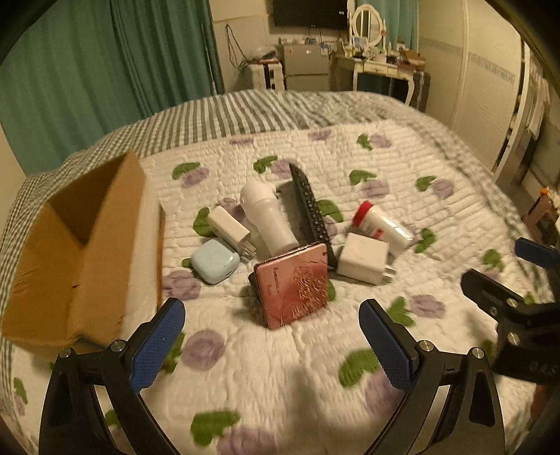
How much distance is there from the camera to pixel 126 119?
4.582ft

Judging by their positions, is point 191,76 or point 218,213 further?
point 191,76

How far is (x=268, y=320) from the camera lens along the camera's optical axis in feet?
0.578

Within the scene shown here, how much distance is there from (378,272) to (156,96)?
2.406 m

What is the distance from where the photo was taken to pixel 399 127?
1.193ft

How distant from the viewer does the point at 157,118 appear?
1.488 feet

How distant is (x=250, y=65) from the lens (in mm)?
1411

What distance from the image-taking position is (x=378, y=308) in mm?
91

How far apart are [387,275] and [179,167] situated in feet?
1.137

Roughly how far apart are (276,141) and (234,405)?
0.375 metres

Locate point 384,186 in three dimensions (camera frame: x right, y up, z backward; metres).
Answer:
(0.157, 0.063, -0.296)

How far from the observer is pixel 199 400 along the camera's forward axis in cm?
12.0

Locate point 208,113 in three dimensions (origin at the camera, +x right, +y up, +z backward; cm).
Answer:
(-16.1, 26.6, -43.1)

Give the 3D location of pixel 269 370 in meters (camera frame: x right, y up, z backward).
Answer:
(-0.007, -0.110, -0.140)

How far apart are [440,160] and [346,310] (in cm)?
32.2

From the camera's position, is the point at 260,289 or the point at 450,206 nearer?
the point at 260,289

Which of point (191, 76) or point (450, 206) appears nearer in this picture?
point (450, 206)

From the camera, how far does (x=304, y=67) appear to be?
1466 mm

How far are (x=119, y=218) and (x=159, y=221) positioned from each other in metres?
0.102

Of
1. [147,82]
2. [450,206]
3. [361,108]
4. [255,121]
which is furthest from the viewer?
[147,82]

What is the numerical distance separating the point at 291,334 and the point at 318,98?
554 millimetres

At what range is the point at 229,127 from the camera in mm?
374

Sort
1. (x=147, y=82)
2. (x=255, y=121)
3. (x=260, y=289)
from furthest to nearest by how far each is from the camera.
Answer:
(x=147, y=82) → (x=255, y=121) → (x=260, y=289)
